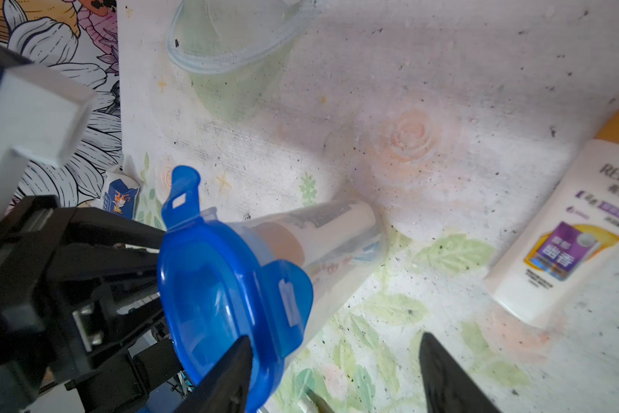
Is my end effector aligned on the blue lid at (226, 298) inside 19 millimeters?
no
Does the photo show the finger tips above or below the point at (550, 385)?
above
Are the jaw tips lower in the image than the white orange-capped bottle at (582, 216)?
yes
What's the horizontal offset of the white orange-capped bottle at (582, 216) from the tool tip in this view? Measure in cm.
right 13.1 centimeters
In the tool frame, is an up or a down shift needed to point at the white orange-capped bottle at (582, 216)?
up
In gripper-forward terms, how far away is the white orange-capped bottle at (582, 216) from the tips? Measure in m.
0.054 meters
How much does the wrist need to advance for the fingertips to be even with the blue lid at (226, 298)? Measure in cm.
1.1 centimeters
